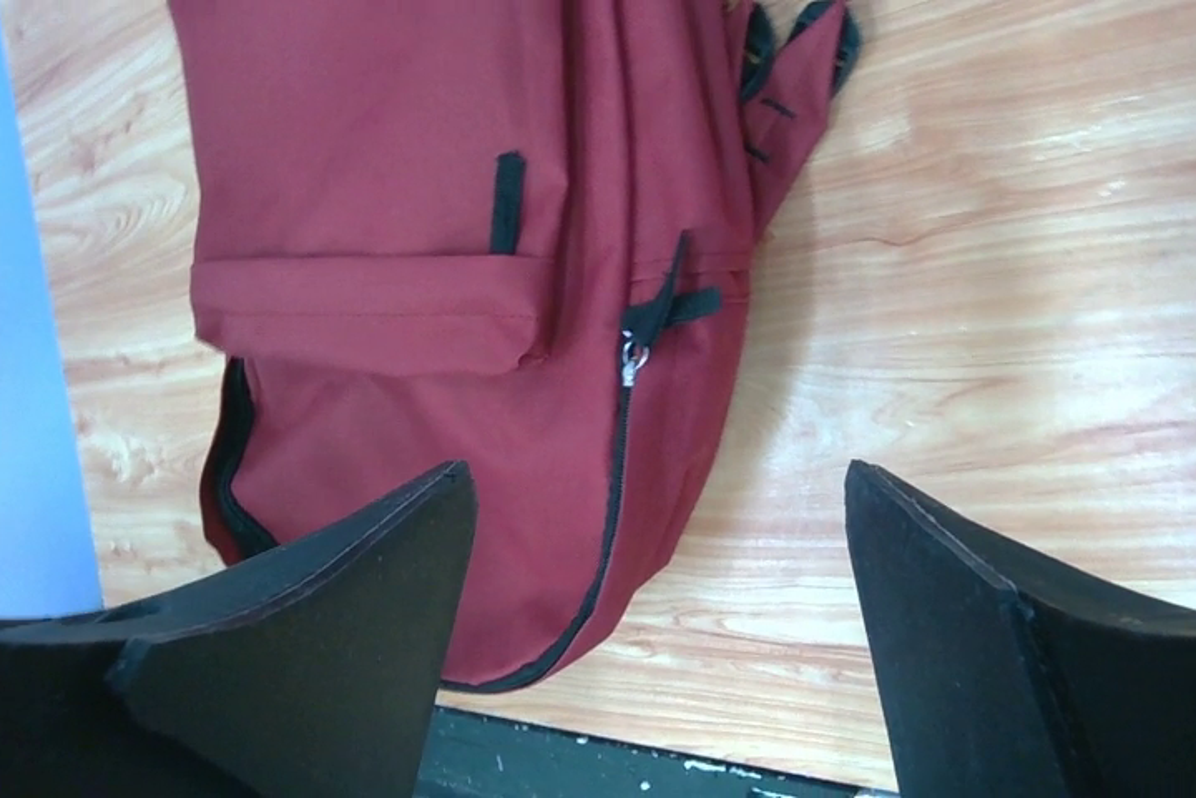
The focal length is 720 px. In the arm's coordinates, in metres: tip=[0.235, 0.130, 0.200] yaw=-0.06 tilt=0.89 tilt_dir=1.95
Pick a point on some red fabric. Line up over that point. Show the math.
Red fabric: pixel (429, 348)
Where the gripper would land: (853, 397)
Error right in the image ≈ -0.155 m
Error up in the image ≈ 0.024 m
Image right, in the arm's axes = (cos(yaw), sin(yaw)) = (cos(-0.06), sin(-0.06)) = (0.998, -0.060)
Image up, in the arm's axes = (-sin(yaw), cos(yaw)) = (0.060, 0.998)
Move = error right × image right + error up × image up = -0.155 × (0.998, -0.060) + 0.024 × (0.060, 0.998) = (-0.153, 0.033) m
Target = tip + move = (0.235, 0.130) + (-0.153, 0.033) = (0.082, 0.163) m
Length of the move = √((-0.153)² + 0.033²) = 0.157 m
Lined up already (within 0.02 m)? 0.157 ≥ 0.02, so no
